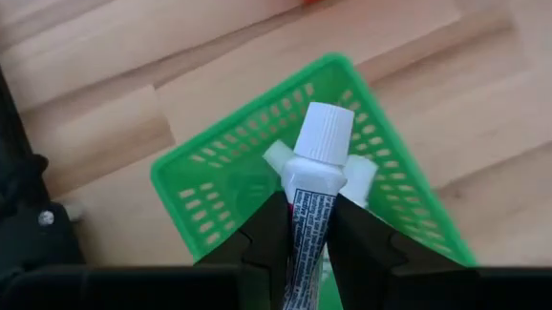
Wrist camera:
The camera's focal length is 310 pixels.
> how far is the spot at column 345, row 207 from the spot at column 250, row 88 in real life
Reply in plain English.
It's about 14.1 cm.
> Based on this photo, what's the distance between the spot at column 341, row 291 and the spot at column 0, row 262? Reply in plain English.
Roughly 22.6 cm.
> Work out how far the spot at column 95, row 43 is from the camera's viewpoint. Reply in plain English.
Roughly 22.3 cm.
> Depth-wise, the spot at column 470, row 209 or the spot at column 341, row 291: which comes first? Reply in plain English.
That's the spot at column 341, row 291.
